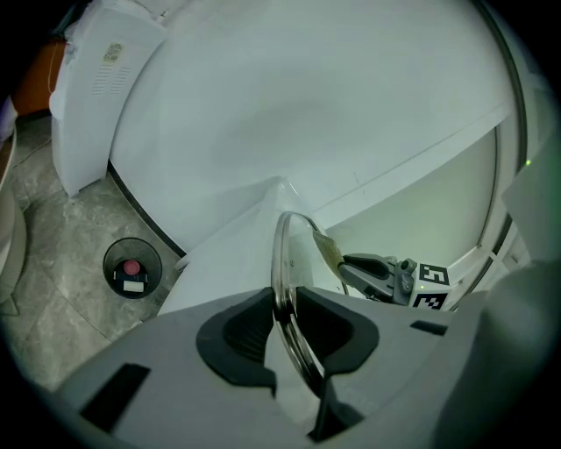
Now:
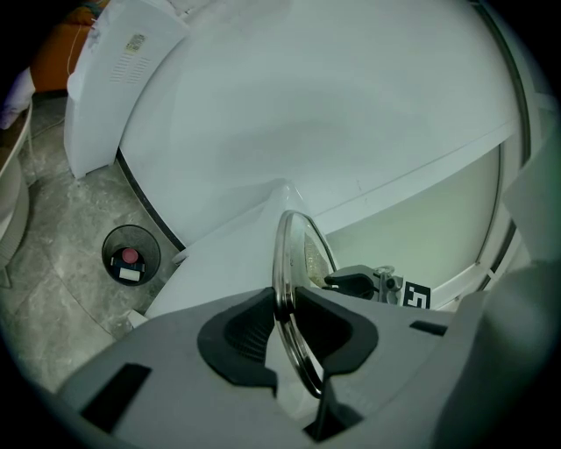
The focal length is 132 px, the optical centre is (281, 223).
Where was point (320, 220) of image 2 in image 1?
[319, 215]
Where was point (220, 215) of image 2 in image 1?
[217, 218]
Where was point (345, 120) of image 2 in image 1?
[337, 111]
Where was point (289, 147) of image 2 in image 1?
[281, 143]
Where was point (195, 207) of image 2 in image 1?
[191, 212]
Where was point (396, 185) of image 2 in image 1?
[394, 174]
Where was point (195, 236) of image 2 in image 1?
[195, 241]
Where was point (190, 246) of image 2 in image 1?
[191, 252]
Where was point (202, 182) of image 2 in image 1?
[196, 187]
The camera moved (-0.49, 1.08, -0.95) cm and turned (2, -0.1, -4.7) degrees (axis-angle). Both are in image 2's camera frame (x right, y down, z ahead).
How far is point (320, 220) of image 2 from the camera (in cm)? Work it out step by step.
Same point in image 1: (319, 215)
Lens distortion: small
Corrected for the turn = (319, 215) rotated by (-2, 0.1, 4.7) degrees = (320, 223)
Shift in y = 223 - 220 = 3 px, too small to triangulate
Estimated depth ≈ 48.8 cm
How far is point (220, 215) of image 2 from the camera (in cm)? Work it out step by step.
Same point in image 1: (217, 218)
Lens distortion: small
Corrected for the turn = (217, 218) rotated by (-2, 0.1, 4.7) degrees = (218, 217)
Shift in x = 218 - 220 = -2 px, too small to triangulate
Estimated depth ≈ 53.4 cm
